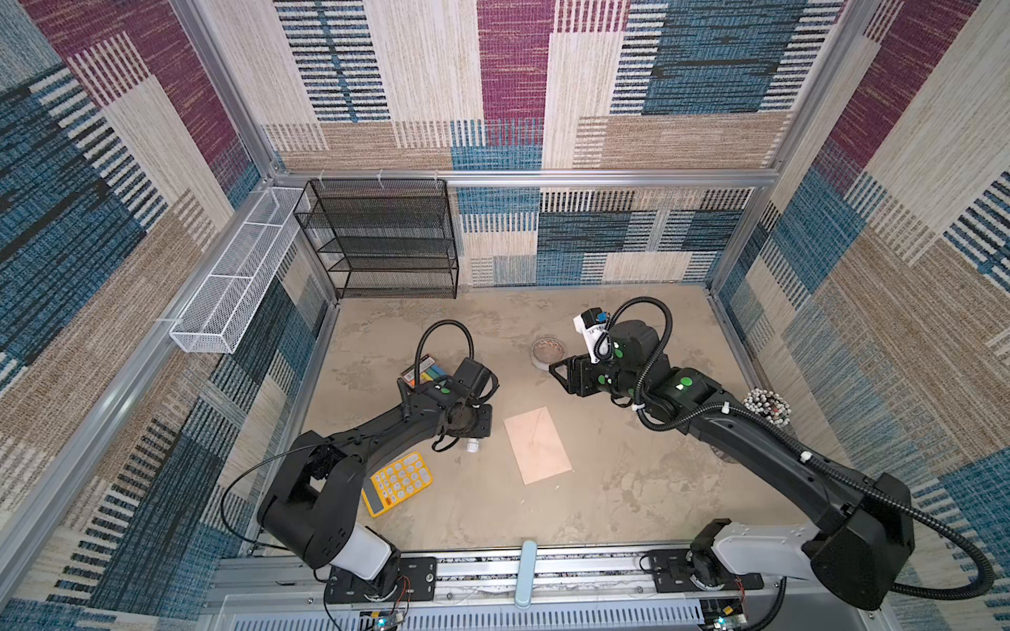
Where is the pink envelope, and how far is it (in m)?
(538, 449), 0.901 m
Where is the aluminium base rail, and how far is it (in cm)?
(577, 589), 74.1 cm
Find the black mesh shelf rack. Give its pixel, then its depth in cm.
(381, 237), 111.3 cm
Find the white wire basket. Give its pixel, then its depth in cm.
(212, 321), 71.1 cm
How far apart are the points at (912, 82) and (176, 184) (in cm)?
123.2
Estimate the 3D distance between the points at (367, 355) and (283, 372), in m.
0.20
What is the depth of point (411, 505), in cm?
84.3
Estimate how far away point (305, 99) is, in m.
0.82
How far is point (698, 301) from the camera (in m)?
1.20
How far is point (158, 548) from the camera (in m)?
0.65
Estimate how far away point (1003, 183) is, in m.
0.53
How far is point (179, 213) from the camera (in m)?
0.69
